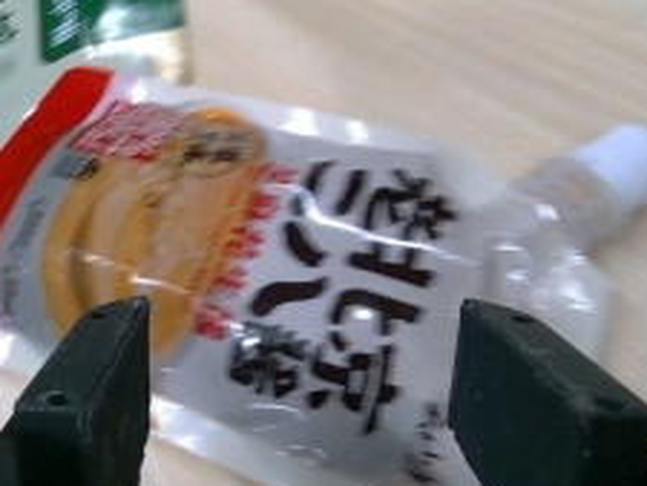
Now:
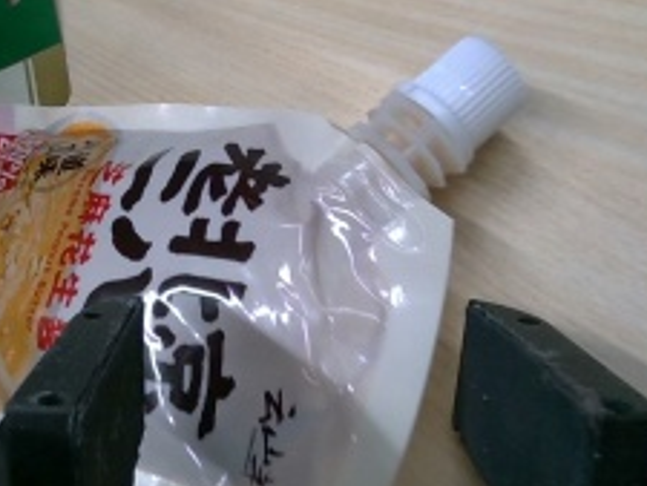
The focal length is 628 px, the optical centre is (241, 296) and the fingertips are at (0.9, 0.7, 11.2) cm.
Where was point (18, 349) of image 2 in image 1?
[166, 328]
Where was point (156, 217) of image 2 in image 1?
[332, 229]
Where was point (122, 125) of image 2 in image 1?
[264, 121]
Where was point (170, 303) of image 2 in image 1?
[347, 313]
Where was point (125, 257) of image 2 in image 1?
[299, 261]
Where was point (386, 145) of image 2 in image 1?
[557, 204]
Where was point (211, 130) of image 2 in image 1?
[366, 148]
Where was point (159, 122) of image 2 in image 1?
[305, 126]
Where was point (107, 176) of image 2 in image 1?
[273, 178]
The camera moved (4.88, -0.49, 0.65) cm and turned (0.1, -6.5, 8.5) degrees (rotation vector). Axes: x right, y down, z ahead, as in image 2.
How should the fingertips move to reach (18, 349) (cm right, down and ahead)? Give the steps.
Match in image 1: (166, 328)
Lens distortion: small
Corrected for the turn = (166, 328) rotated by (-0.1, 6.5, -8.5) degrees = (243, 334)
Parallax in x = 243 - 18 = 225 px
Pixels from centre = 243 - 241 = 2 px
Depth = (focal length × move right - pixels from centre × move ahead) / parallax = (628 × 4.88 - 2 × 0.65) / 225 = (3064.64 - 1.3) / 225 = 3063.34 / 225 = 13.6 cm
Right of the camera = (x - centre x) × depth / focal length = (18 - 241) × 13.6 / 628 = -4.8 cm
Down from the camera = (y - centre y) × depth / focal length = (349 - 296) × 13.6 / 628 = 1.1 cm
Offset = (right, down, depth) - fingertips = (-4.8, 1.1, 13.6) - (0.9, 0.7, 11.2) = (-5.7, 0.4, 2.4) cm
Is that point where the fingertips would close? no
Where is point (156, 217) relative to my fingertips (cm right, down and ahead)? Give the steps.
Match in image 1: (332, 229)
Lens distortion: small
Corrected for the turn = (332, 229) rotated by (-0.1, 6.5, -8.5) degrees = (395, 210)
Parallax in x = 395 - 156 = 239 px
Pixels from centre = 395 - 241 = 154 px
Depth = (focal length × move right - pixels from centre × move ahead) / parallax = (628 × 4.88 - 154 × 0.65) / 239 = (3064.64 - 100.1) / 239 = 2964.54 / 239 = 12.4 cm
Right of the camera = (x - centre x) × depth / focal length = (156 - 241) × 12.4 / 628 = -1.7 cm
Down from the camera = (y - centre y) × depth / focal length = (217 - 296) × 12.4 / 628 = -1.6 cm
Offset = (right, down, depth) - fingertips = (-1.7, -1.6, 12.4) - (0.9, 0.7, 11.2) = (-2.6, -2.3, 1.2) cm
Is that point where the fingertips would close? no
